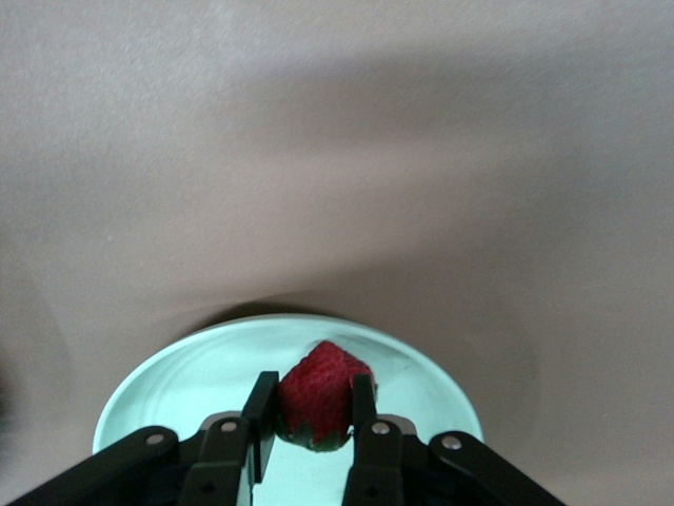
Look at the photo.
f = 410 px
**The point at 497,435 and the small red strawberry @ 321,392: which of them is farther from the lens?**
The point at 497,435 is the more distant one.

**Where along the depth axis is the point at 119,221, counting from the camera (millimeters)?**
It's about 179 millimeters away.

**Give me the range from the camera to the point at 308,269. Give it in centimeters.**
That's 19.2 centimeters.

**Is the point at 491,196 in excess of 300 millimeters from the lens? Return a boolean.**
false

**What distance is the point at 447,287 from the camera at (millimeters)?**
199 millimeters or so.

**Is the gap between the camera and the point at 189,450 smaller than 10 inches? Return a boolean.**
true

